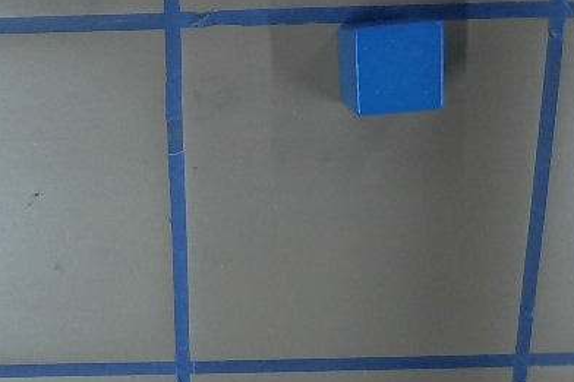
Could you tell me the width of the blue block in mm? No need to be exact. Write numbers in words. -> Fifty-eight millimetres.
